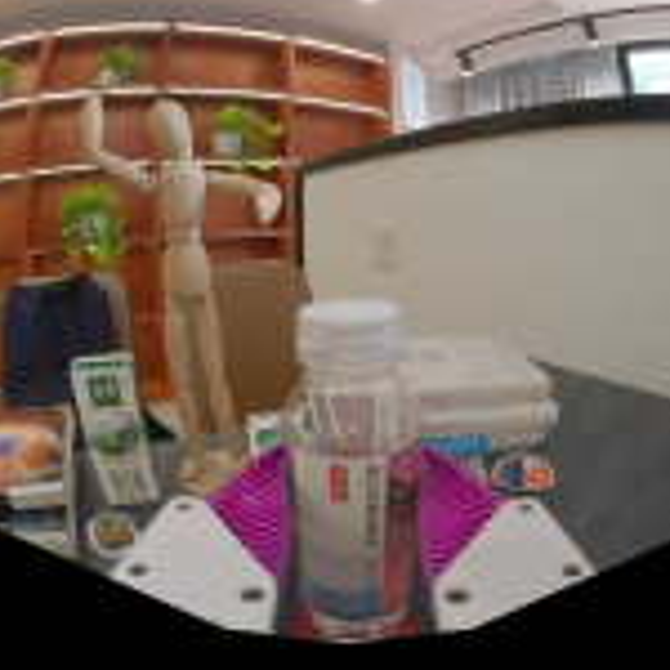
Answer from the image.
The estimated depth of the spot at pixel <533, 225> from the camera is 22.2 inches.
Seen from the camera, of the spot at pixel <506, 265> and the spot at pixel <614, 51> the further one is the spot at pixel <614, 51>.
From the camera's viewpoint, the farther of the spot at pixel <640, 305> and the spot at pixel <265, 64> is the spot at pixel <265, 64>.
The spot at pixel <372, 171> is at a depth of 35.6 inches.
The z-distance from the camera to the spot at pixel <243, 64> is 80.3 inches.
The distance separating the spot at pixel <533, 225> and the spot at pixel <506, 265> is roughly 3.6 inches.
